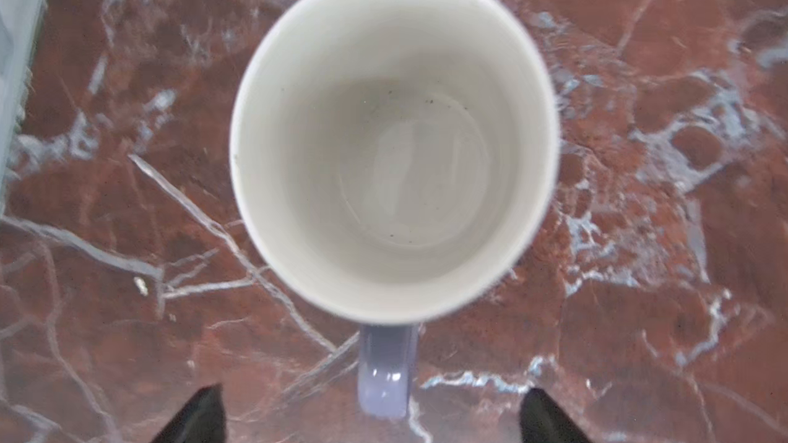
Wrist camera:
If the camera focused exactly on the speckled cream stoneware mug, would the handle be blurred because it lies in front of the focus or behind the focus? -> In front of the focus
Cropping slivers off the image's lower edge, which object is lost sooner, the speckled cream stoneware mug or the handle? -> The handle
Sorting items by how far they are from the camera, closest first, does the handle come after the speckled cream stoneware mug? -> No
